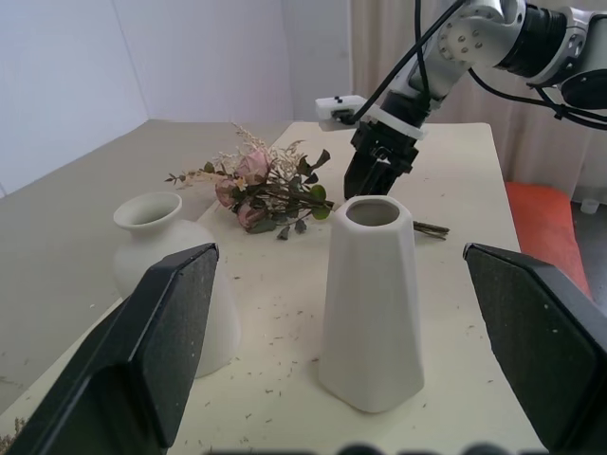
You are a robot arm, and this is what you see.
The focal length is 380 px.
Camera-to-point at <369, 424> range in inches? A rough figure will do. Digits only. 10
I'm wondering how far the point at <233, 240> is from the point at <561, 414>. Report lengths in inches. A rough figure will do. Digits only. 16
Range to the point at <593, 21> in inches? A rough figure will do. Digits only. 13
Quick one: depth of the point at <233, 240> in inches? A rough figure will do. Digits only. 18
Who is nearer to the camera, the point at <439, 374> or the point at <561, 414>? point at <561, 414>
